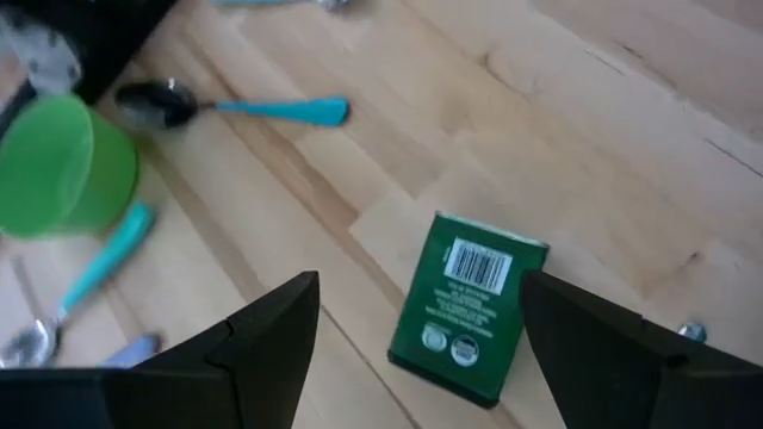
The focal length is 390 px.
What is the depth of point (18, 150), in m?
0.32
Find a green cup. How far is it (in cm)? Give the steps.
Location: (50, 167)
Opposite edges: (69, 95), (69, 234)
Span in the image = 234 - 95 = 139 px
Real span ≈ 10.9 cm
Depth = focal length * real span / span in the image = 390 * 10.9 / 139 = 30.6 cm
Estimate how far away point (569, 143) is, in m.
0.21
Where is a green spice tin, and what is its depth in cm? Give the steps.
Location: (469, 306)
Opposite edges: (440, 385), (492, 228)
Span in the image = sqrt((492 - 440)^2 + (385 - 228)^2) = 165 px
Real span ≈ 7.9 cm
Depth = focal length * real span / span in the image = 390 * 7.9 / 165 = 18.7 cm
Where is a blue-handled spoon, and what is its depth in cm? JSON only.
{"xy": [239, 107], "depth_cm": 29.6}
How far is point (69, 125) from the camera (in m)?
0.32
